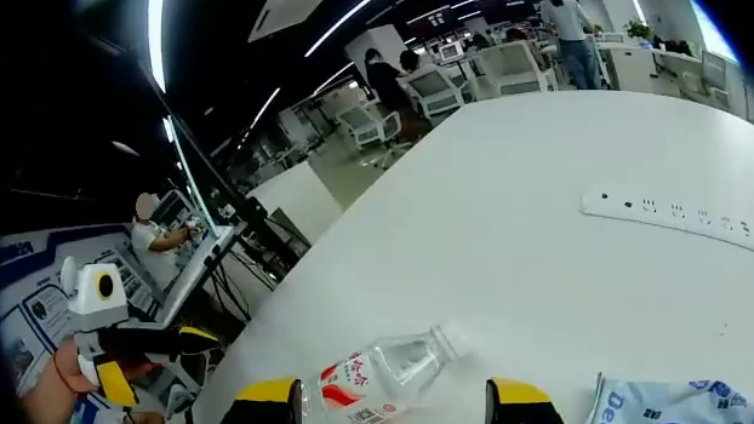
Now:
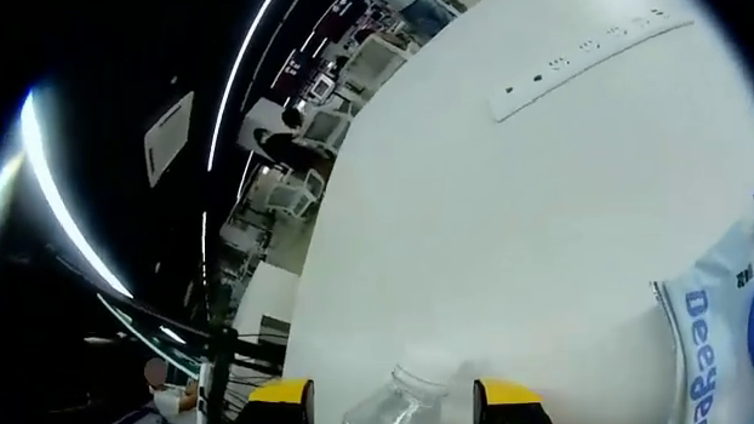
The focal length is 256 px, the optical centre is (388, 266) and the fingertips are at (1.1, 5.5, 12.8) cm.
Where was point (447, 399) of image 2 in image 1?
[447, 367]
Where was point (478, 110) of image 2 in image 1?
[570, 190]
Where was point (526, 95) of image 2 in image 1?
[615, 210]
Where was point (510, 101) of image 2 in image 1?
[601, 205]
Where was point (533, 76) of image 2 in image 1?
[626, 201]
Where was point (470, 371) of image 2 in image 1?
[472, 359]
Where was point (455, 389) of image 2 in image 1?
[455, 364]
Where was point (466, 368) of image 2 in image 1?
[470, 356]
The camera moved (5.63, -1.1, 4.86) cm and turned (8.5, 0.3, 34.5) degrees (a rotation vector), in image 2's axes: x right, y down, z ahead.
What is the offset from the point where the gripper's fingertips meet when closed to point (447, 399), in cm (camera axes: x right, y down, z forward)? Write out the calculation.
In image 1: (447, 367)
Lens distortion: significant, but it mostly cancels in the depth
Corrected for the turn = (447, 367) rotated by (-8.5, -0.3, -34.5) degrees = (510, 356)
Parallax in x = 510 − 447 = 63 px
Pixels from centre = 510 − 388 = 122 px
Depth = (focal length × move right − pixels from centre × move ahead) / parallax = (256 × 5.63 − 122 × 4.86) / 63 = (1441.28 − 592.92) / 63 = 848.36 / 63 = 13.5 cm
Right of the camera ≈ 3.5 cm
Down from the camera ≈ 8.0 cm
Offset = (right, down, depth) − fingertips = (3.5, 8.0, 13.5) − (1.1, 5.5, 12.8) = (2.4, 2.5, 0.7) cm
Between the fingers? no
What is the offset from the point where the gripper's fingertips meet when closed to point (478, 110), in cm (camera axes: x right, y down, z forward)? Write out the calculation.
In image 1: (570, 190)
Lens distortion: too large to triangulate
Depth ≈ 21.5 cm
Right of the camera ≈ 9.2 cm
Down from the camera ≈ -15.9 cm
Offset = (right, down, depth) − fingertips = (9.2, -15.9, 21.5) − (1.1, 5.5, 12.8) = (8.1, -21.4, 8.7) cm
Between the fingers? no
